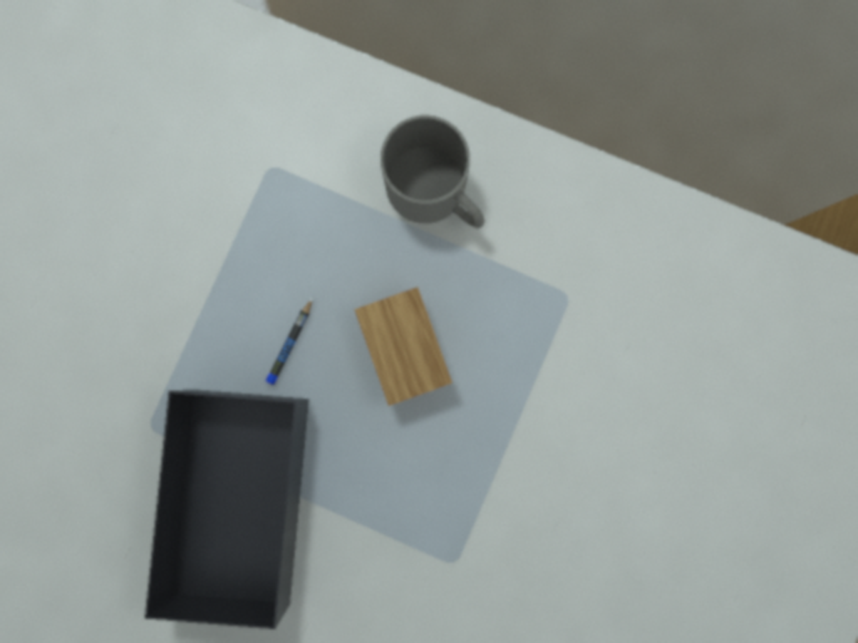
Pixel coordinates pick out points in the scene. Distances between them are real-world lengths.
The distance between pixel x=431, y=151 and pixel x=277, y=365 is 0.275 metres.
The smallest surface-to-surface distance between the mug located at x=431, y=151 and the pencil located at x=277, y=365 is 0.125 metres.
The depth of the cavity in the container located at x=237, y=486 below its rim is 0.074 metres.
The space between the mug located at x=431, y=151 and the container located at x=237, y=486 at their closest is 0.212 metres.
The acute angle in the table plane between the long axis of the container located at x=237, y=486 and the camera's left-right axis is 85 deg.
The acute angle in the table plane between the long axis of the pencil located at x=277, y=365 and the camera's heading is 23 deg.
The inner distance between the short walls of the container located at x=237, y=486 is 0.204 metres.
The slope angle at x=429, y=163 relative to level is 0 deg.
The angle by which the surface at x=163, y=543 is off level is 90 deg.
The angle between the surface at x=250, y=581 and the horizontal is 0 deg.
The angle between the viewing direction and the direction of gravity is 4 deg.
